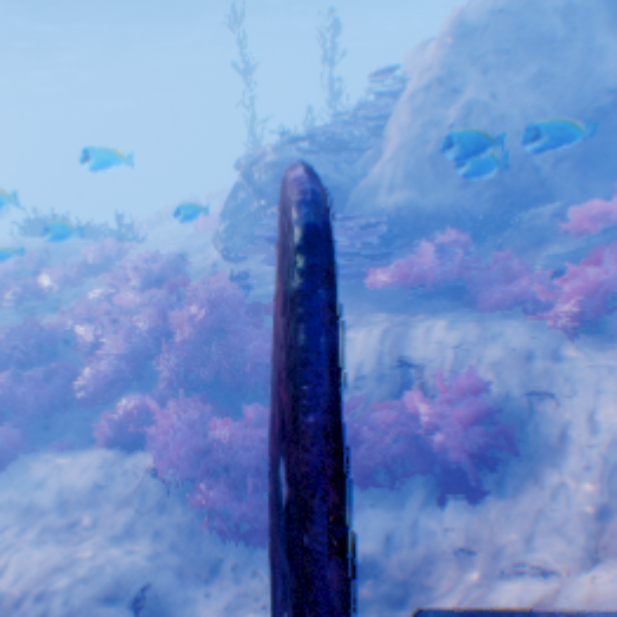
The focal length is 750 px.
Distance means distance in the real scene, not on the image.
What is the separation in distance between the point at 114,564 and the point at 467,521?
4001 millimetres

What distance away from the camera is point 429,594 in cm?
784

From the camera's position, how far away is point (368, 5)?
5158 cm

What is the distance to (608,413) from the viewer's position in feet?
28.2

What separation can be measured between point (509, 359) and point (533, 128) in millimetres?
2716

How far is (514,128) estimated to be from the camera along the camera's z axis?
13.6 m

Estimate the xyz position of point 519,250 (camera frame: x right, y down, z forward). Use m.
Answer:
(3.19, -0.87, 12.44)

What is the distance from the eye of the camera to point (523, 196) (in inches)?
533

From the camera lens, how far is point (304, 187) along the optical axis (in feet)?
6.97

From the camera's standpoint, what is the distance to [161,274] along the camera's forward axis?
1491 centimetres

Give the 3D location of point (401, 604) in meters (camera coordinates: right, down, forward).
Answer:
(0.90, 3.06, 7.82)

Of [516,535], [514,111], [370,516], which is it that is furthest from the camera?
[514,111]

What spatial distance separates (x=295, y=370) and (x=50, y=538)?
8.44 m

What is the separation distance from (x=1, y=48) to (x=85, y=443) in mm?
42497

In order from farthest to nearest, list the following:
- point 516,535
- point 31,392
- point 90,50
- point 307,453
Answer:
1. point 90,50
2. point 31,392
3. point 516,535
4. point 307,453

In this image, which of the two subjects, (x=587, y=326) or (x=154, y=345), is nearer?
(x=587, y=326)

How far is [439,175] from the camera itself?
13839 mm

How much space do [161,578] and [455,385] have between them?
4160 millimetres

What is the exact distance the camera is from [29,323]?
44.4 feet

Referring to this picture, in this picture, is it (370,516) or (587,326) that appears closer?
(370,516)

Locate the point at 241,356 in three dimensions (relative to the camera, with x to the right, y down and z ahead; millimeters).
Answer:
(-1088, 755, 11342)

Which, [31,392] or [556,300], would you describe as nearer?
[556,300]

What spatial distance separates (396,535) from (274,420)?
20.5 ft
